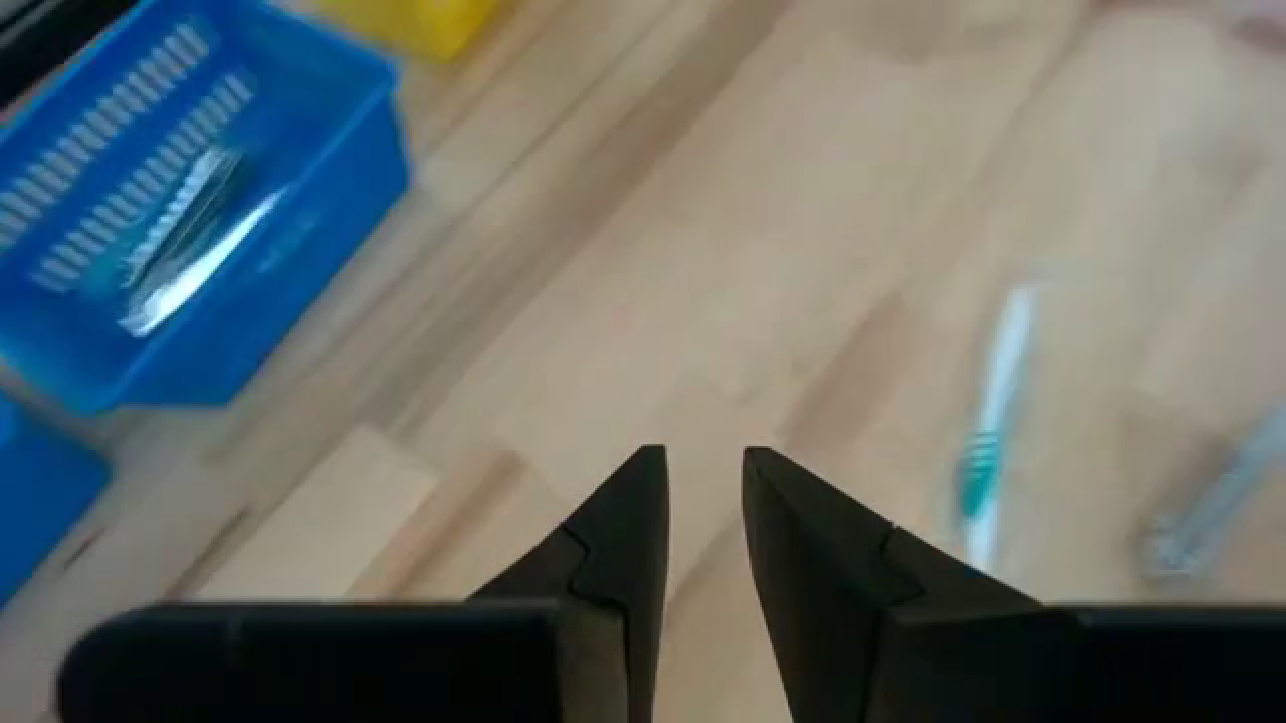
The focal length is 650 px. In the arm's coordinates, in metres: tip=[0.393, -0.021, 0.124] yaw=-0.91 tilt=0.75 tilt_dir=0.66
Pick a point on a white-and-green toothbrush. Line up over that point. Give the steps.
White-and-green toothbrush: pixel (989, 434)
Where the gripper would land: (680, 565)
Gap right in the image ≈ 0.111 m
Gap up in the image ≈ 0.044 m
Image right, in the arm's axes = (cos(yaw), sin(yaw)) = (cos(-0.91), sin(-0.91)) = (0.614, -0.790)
Image up, in the arm's axes = (-sin(yaw), cos(yaw)) = (0.790, 0.614)
Move = gap right × image right + gap up × image up = 0.111 × (0.614, -0.790) + 0.044 × (0.790, 0.614) = (0.103, -0.061) m
New position = tip + move = (0.393, -0.021) + (0.103, -0.061) = (0.496, -0.082) m
Distance to move = √(0.103² + (-0.061)²) = 0.120 m
Lined up to begin with (within 0.02 m)? 0.120 ≥ 0.02, so no
